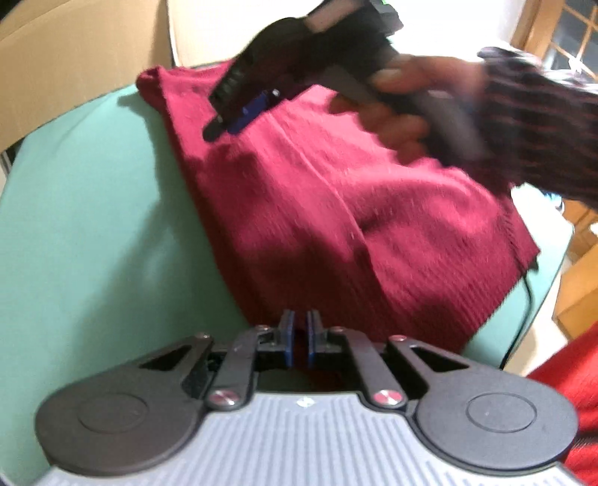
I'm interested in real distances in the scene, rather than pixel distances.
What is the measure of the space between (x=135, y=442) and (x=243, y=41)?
2.099 feet

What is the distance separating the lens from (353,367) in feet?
0.25

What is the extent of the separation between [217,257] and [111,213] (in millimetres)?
118

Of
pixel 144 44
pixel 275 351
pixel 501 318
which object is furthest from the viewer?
pixel 144 44

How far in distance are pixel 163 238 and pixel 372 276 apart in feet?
0.51

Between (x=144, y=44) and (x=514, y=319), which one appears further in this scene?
(x=144, y=44)

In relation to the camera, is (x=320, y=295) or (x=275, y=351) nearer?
(x=275, y=351)

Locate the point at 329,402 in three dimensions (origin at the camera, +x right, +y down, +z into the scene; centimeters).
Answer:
(0.6, 3.8, 6.0)

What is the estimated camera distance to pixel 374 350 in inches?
3.31

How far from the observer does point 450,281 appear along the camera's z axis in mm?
185

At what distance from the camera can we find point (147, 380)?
0.199 feet

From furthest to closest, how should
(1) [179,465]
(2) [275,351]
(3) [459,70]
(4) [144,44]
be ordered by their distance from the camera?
(4) [144,44] → (3) [459,70] → (2) [275,351] → (1) [179,465]

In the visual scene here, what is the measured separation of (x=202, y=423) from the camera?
5.0cm

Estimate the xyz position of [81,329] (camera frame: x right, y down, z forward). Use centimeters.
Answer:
(-15.5, 5.7, 14.0)

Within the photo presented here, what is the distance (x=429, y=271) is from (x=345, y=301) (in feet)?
0.24

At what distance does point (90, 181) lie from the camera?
0.22 meters

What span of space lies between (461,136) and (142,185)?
0.27 m

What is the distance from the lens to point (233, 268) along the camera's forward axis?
0.595ft

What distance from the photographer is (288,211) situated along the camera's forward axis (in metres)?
0.20

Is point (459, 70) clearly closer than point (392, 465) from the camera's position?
No

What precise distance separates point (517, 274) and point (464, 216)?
7.7cm

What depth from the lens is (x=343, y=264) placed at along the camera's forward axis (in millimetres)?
176

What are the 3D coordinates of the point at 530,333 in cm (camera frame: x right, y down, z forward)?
(19.8, 7.6, 17.6)
